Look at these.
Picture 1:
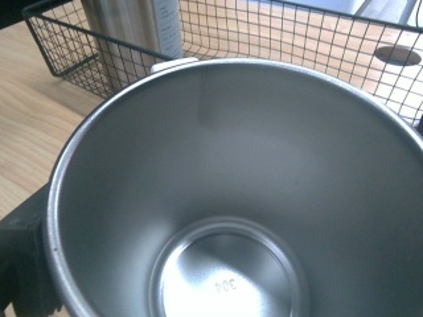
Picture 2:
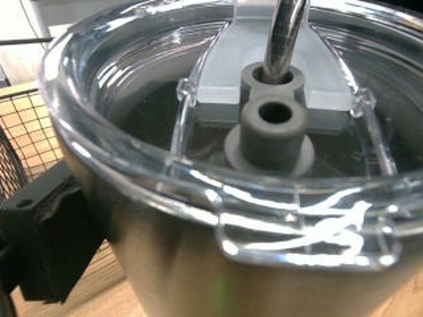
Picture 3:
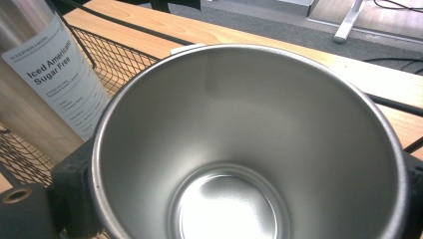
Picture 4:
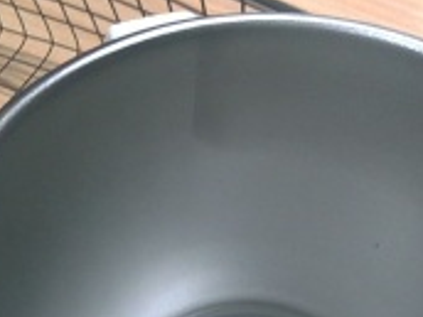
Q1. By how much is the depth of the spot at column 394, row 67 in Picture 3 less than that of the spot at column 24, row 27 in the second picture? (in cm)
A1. 46.9cm.

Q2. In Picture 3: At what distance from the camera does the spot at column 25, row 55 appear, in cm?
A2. 14.2cm.

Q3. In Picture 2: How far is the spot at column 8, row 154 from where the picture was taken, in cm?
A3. 27.7cm.

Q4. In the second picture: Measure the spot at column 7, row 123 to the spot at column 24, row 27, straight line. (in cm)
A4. 164.8cm.

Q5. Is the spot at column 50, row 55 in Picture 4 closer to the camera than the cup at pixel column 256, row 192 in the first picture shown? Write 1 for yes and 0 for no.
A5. 0

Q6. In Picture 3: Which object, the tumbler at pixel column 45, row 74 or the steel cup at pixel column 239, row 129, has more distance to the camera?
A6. The tumbler.

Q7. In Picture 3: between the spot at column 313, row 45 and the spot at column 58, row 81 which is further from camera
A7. The spot at column 313, row 45.

